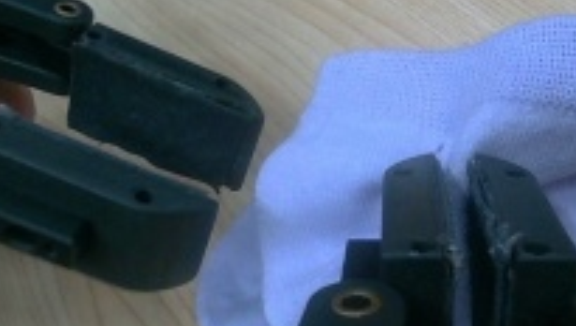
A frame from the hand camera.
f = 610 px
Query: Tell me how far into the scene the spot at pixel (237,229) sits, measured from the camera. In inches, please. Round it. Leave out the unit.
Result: 7
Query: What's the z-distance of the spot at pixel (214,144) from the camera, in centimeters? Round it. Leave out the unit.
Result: 13
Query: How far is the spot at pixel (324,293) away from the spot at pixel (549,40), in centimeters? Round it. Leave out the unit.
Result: 5
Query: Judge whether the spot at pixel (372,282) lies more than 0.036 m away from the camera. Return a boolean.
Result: True
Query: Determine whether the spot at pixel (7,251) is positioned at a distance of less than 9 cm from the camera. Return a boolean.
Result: False
